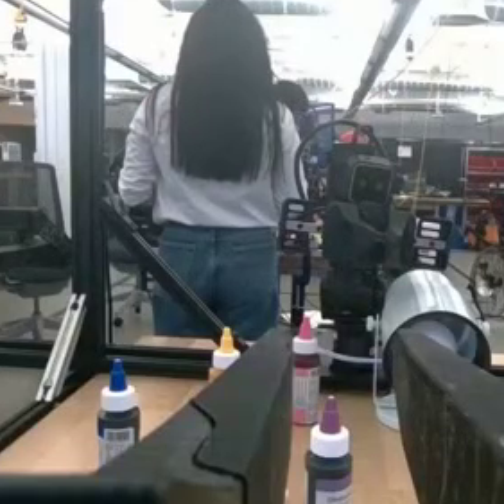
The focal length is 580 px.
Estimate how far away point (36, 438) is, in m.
0.604
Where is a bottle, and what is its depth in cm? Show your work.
Pixel: (329, 458)
Endpoints: (307, 480), (350, 481)
Span in the image = sqrt((350 - 307)^2 + (481 - 480)^2) = 43 px
Real span: about 3.1 cm
Depth = focal length * real span / span in the image = 580 * 3.1 / 43 = 41.8 cm
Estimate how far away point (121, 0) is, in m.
4.357
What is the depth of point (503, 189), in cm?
480.5
